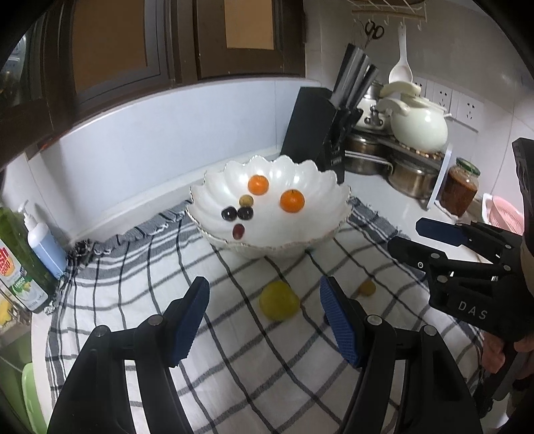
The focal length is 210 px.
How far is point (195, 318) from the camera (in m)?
0.089
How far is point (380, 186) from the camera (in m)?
0.484
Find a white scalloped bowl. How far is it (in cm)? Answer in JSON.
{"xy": [275, 232], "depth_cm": 35.5}
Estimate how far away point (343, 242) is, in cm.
33.6
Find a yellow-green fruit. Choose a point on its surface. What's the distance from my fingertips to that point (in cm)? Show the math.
Where the fingertips would meet: pixel (264, 280), depth ≈ 13.1 cm
Yellow-green fruit: pixel (279, 302), depth ≈ 21.8 cm
Ahead = object depth − fingertip depth = 21.8 − 13.1 = 8.7 cm
Right of the fingertips ≈ 1.6 cm
Down from the fingertips ≈ 4.9 cm
Total distance = √(ahead² + right² + down²) = √(8.7² + 1.6² + 4.9²) = 10.1 cm
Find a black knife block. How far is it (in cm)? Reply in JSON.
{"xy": [312, 134], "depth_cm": 39.9}
